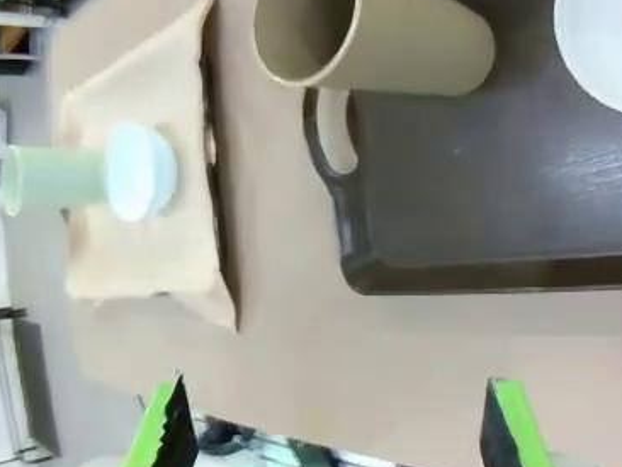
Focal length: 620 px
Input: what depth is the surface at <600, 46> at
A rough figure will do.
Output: 0.34 metres from the camera.
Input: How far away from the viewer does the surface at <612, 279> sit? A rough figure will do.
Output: Close to 0.35 metres.
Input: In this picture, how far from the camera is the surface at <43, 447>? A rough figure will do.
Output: Depth: 3.89 metres.
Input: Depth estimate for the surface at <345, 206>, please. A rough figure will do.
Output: 0.51 metres.
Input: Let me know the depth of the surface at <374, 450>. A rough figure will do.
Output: Its depth is about 0.54 metres.
